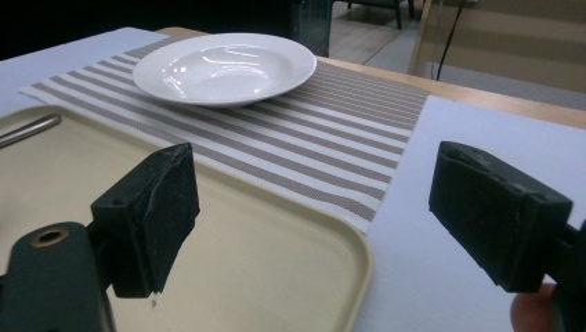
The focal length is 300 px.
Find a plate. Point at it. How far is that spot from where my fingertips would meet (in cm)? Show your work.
Where the fingertips would meet: pixel (316, 183), depth ≈ 11.2 cm
Plate: pixel (224, 69), depth ≈ 40.7 cm
Ahead = object depth - fingertip depth = 40.7 - 11.2 = 29.5 cm
Right of the fingertips ≈ -10.1 cm
Down from the fingertips ≈ -13.7 cm
Straight-line distance = √(ahead² + right² + down²) = √(29.5² + (-10.1)² + (-13.7)²) = 34.1 cm
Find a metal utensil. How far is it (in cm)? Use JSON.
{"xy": [50, 121], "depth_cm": 30.3}
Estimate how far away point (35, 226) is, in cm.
21.0
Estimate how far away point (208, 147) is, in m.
0.285
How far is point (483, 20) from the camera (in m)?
1.184
